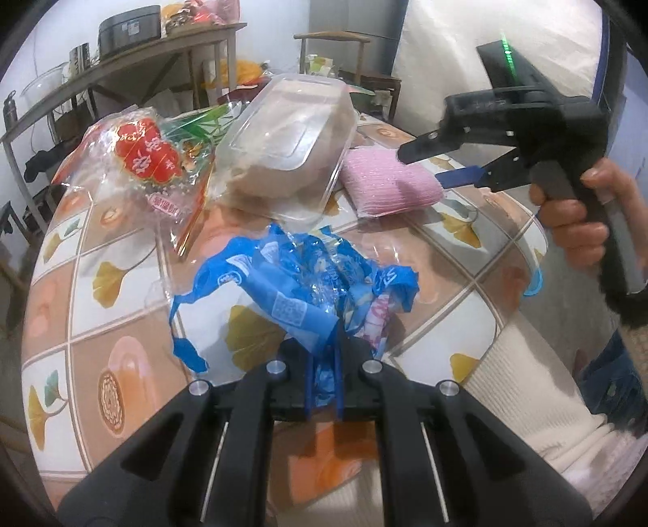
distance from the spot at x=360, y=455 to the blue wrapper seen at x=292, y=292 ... 9 centimeters.
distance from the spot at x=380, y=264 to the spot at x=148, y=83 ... 193 centimeters.
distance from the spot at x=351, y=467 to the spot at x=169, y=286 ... 16 centimeters.
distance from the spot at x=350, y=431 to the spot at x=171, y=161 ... 22 centimeters.
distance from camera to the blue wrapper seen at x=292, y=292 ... 9 centimeters.
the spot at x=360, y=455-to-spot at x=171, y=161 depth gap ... 7 centimeters.
